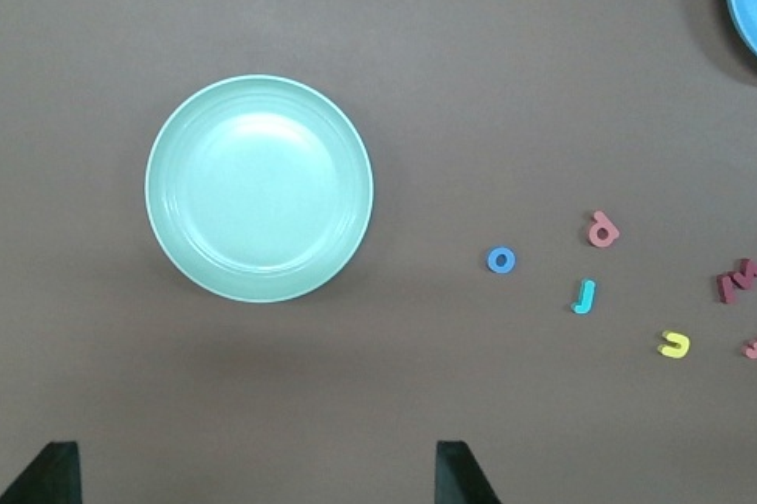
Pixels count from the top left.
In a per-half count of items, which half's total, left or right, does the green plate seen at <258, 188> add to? Left
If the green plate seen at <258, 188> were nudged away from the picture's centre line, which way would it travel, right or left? Left
